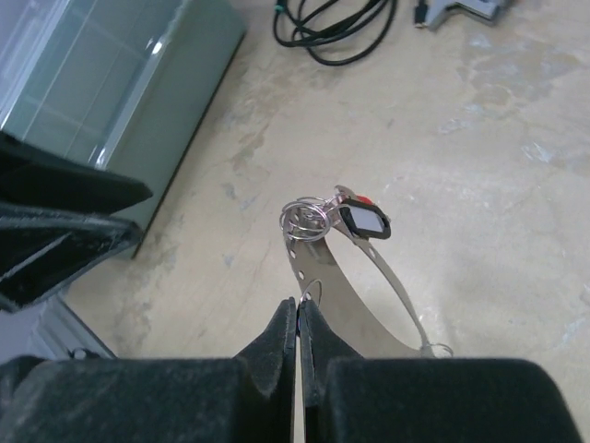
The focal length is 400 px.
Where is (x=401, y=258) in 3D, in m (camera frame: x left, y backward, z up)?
(-0.092, -0.342, -0.032)

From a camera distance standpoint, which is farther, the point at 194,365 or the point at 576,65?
the point at 576,65

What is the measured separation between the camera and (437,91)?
378mm

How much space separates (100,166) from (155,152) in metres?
0.08

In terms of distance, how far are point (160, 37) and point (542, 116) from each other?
0.44 meters

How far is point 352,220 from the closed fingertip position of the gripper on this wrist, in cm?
7.4

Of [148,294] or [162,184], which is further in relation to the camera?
[162,184]

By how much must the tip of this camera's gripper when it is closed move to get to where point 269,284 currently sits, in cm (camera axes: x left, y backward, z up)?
(2.8, -27.2, -3.8)

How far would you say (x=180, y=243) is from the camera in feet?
1.75

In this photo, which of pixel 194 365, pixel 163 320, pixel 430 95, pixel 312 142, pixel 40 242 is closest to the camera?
pixel 194 365

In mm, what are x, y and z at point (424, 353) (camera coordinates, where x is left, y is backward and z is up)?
(-98, -299, -100)

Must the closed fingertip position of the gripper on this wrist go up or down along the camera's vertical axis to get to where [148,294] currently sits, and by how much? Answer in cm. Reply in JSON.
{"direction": "down", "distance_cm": 7.0}

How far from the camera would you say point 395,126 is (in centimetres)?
39.2

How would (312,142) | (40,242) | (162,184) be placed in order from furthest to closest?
(162,184) → (312,142) → (40,242)

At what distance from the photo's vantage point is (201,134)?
0.59 meters

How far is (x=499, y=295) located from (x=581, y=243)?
65mm

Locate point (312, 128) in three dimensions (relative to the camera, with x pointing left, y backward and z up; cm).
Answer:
(-2.0, -46.0, 10.6)

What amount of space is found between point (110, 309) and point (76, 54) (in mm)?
338

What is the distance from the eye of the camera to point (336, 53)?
47.7cm

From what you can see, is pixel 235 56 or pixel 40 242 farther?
pixel 235 56

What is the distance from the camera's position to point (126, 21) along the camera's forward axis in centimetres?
48.3

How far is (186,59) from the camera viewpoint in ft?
1.77

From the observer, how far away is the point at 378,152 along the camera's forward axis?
1.292ft

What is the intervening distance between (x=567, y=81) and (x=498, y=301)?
18.3 cm

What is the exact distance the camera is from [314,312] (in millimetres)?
123

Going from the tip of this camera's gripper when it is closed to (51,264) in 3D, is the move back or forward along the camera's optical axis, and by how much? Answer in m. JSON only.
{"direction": "forward", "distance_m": 0.072}

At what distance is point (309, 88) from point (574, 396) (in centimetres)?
39.6
